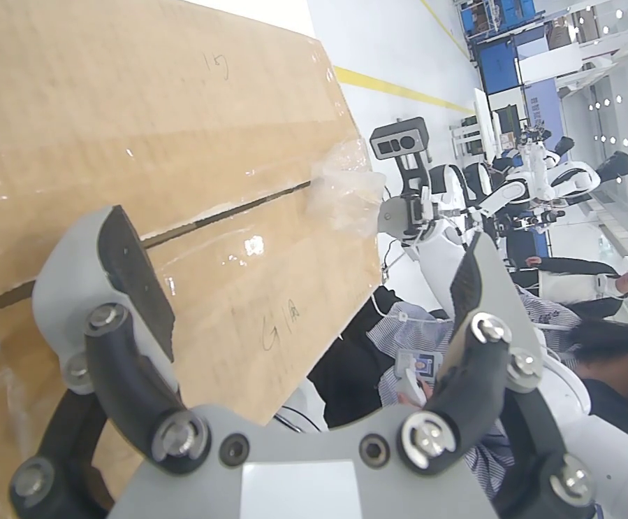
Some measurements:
Prompt: Find the depth of the surface at (x=256, y=264). Report lengths in cm.
Response: 19.2 centimeters.

Prompt: Which of these is closer to the viewer: the surface at (x=624, y=205) or the surface at (x=230, y=124)?
Response: The surface at (x=230, y=124).

Prompt: Which one is more in the foreground, the surface at (x=375, y=73) or the surface at (x=225, y=166)?
Response: The surface at (x=225, y=166).

